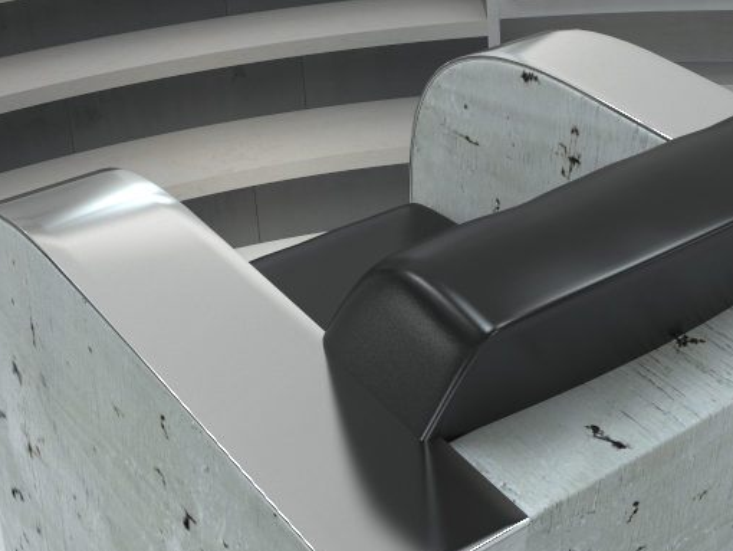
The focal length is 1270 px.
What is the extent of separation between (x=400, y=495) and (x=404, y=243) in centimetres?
73

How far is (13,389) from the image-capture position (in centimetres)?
133

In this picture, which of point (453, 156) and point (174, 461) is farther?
point (453, 156)

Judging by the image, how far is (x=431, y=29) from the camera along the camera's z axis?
300cm

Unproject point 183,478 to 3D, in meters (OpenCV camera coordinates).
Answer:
(-0.15, 0.16, 1.04)

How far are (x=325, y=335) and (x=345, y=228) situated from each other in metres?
0.62

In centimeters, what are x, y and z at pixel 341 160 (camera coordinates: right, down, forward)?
(-5, -25, 274)

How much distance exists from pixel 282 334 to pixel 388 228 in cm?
62

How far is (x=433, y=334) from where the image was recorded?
936 millimetres

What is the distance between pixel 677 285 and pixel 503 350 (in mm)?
183

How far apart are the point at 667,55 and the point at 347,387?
2343 millimetres

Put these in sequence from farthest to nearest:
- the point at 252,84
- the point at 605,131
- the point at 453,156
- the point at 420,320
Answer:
the point at 252,84 → the point at 453,156 → the point at 605,131 → the point at 420,320

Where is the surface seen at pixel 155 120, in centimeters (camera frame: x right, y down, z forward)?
(-49, -36, 293)

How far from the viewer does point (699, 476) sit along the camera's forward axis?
1.10 m

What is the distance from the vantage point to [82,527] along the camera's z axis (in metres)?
1.28

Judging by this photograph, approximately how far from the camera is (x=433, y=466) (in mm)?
973

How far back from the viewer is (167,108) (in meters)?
2.93

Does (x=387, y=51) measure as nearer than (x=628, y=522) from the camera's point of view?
No

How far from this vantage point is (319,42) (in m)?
2.98

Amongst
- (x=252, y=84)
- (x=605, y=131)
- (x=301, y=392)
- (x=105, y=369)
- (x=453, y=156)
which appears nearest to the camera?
(x=301, y=392)

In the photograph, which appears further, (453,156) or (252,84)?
(252,84)

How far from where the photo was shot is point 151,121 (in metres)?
2.93

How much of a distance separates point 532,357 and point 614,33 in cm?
234
